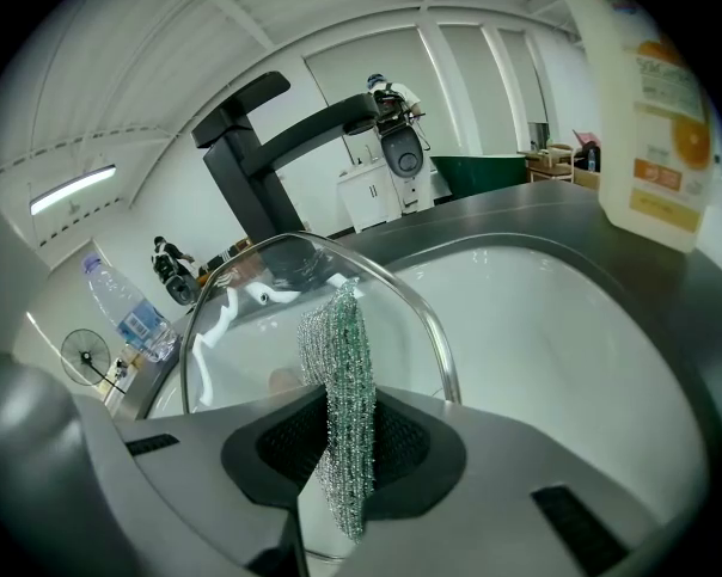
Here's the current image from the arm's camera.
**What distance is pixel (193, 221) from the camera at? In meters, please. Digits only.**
2.231

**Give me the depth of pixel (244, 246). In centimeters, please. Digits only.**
247.3

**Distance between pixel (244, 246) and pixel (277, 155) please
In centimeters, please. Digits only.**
299.4

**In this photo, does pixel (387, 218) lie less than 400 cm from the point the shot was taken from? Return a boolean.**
True

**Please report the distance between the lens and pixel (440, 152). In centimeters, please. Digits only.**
203.9

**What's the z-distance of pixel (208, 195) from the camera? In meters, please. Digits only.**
2.069

